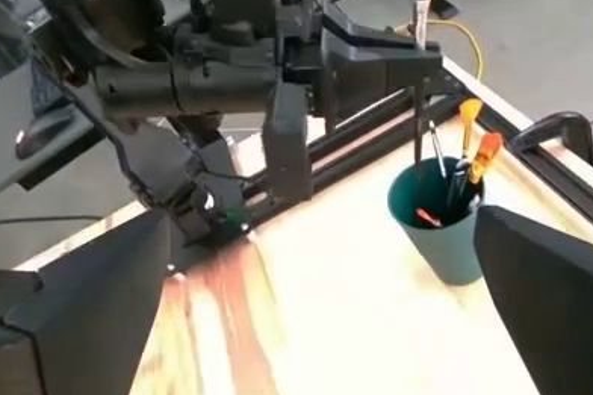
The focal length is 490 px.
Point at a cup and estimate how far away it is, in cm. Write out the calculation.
Pixel: (418, 191)
Endpoints: (435, 159), (435, 273)
Apparent span = 273 − 159 = 114 px
Real span ≈ 10.5 cm
Distance = focal length × real span ÷ apparent span = 490 × 10.5 ÷ 114 = 45.1 cm
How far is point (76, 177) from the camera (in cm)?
274.8
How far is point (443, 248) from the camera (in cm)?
41.3
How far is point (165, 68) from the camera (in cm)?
28.6
